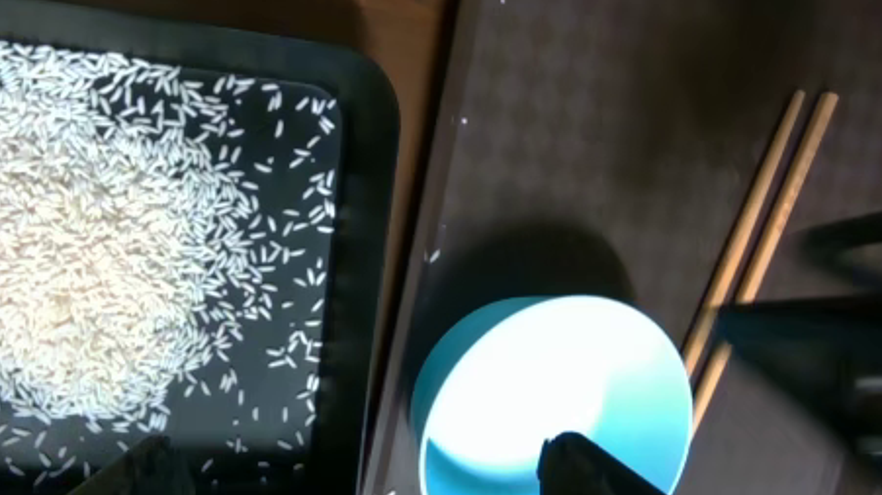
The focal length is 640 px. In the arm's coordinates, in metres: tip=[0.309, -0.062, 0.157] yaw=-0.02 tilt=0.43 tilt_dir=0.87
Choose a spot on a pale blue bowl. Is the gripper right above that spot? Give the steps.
Pale blue bowl: at (544, 368)
Going straight down, the gripper lands at: (239, 278)
Error right in the picture ≈ 0.135 m
Error up in the picture ≈ -0.045 m
Picture right, in the arm's axes = (cos(yaw), sin(yaw)) = (cos(-0.02), sin(-0.02)) = (1.000, -0.020)
Picture up, in the arm's axes = (-sin(yaw), cos(yaw)) = (0.020, 1.000)
Move = error right × picture right + error up × picture up = 0.135 × (1.000, -0.020) + (-0.045) × (0.020, 1.000) = (0.134, -0.048) m
Goal = tip + move = (0.309, -0.062) + (0.134, -0.048) = (0.443, -0.110) m
Length of the move = √(0.134² + (-0.048)²) = 0.142 m
Lined up (within 0.02 m)? 0.142 ≥ 0.02, so no
